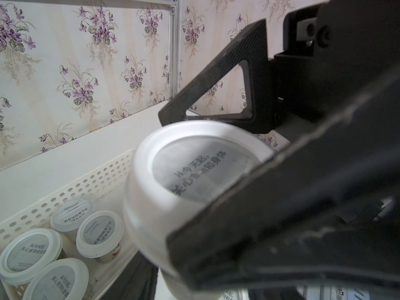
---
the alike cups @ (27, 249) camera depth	10.5 inches
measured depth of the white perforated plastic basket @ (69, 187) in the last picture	13.7 inches
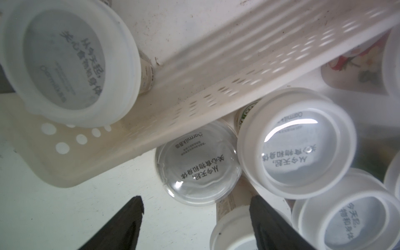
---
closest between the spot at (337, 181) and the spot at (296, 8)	The spot at (337, 181)
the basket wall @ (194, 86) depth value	6.0 inches
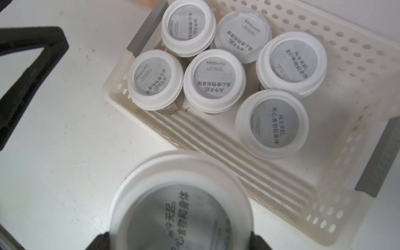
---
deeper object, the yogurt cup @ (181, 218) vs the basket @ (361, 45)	The basket
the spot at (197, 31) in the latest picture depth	10.7 inches
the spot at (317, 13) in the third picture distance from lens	10.2 inches
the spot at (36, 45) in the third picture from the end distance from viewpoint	17.4 inches
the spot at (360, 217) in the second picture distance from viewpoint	4.4 inches
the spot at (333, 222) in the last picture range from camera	8.9 inches
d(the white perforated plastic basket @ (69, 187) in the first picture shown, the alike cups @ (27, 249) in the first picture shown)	4.3 inches
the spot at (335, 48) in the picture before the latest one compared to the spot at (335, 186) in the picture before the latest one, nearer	The spot at (335, 48) in the picture before the latest one
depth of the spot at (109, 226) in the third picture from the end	11.7 inches
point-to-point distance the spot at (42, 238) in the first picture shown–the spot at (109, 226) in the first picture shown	3.9 inches
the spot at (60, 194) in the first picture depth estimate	13.3 inches
